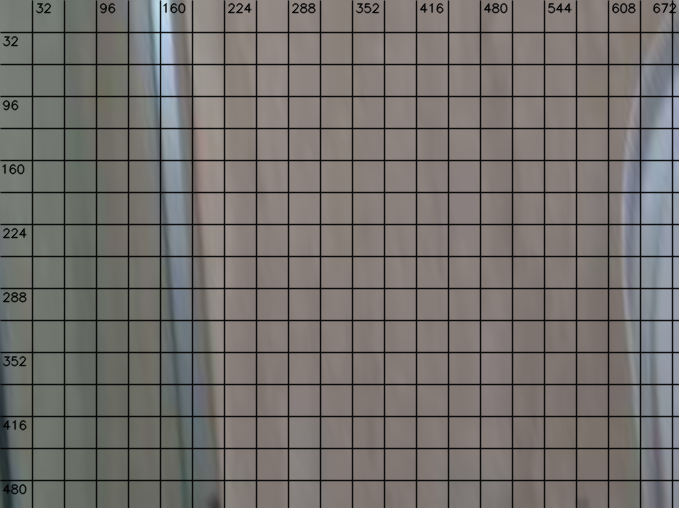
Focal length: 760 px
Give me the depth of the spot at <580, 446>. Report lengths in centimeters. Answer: 81.8 cm
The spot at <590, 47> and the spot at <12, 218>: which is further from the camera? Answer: the spot at <590, 47>
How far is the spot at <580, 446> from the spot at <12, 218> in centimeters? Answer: 59.9 cm
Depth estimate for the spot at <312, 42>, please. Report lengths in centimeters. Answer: 89.3 cm
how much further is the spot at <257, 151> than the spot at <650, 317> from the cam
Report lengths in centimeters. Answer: 39.4 cm
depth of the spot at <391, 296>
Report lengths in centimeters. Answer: 85.7 cm
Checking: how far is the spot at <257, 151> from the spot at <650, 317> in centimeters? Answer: 51.4 cm
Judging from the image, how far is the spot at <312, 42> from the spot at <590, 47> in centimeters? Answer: 32.2 cm
